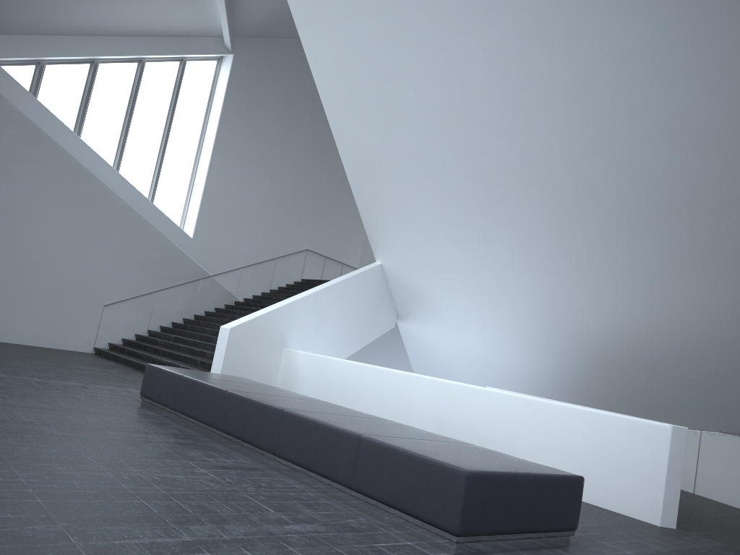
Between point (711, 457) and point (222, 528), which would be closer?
point (222, 528)

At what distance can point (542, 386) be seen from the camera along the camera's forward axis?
1424 centimetres

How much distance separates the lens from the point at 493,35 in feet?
29.0

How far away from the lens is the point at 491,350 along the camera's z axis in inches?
593

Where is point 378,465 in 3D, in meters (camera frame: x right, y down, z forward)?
(0.06, 1.46, 4.95)

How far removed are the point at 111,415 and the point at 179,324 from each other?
1109cm

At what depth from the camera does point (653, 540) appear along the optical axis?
20.0ft

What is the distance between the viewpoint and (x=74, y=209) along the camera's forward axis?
15929mm

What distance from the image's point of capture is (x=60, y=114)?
16.1m

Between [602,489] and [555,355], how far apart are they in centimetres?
567

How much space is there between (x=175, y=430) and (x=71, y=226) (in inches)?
417

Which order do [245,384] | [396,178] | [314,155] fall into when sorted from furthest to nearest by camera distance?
1. [314,155]
2. [396,178]
3. [245,384]

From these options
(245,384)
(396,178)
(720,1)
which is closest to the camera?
(720,1)

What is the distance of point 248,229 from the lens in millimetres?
20866

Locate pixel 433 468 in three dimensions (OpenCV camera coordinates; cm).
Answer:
(45, 135, 454)

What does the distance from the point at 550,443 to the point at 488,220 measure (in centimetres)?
483

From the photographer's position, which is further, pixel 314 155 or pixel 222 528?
pixel 314 155

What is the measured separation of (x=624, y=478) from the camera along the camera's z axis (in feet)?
23.9

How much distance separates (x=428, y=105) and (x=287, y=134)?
1183 cm

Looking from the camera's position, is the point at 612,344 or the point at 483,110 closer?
the point at 483,110

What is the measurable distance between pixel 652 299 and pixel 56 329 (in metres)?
13.5

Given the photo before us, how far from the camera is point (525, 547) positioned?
15.7 feet

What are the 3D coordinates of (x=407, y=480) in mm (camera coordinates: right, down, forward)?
(273, 1492, 4699)
